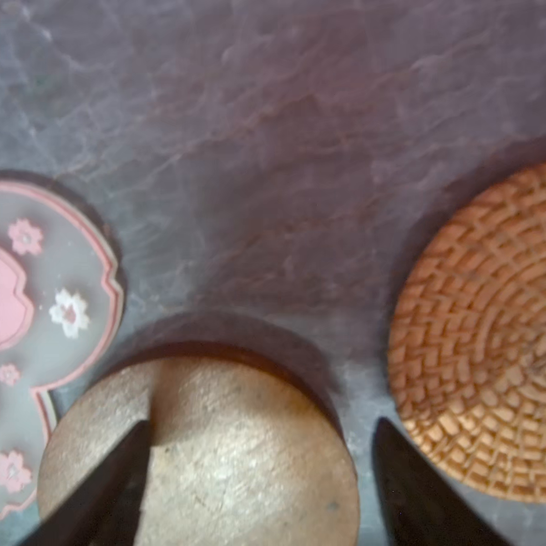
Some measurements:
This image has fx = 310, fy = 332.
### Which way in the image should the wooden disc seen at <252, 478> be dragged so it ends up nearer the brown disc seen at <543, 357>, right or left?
right

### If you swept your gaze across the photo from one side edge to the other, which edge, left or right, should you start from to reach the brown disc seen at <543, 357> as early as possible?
right

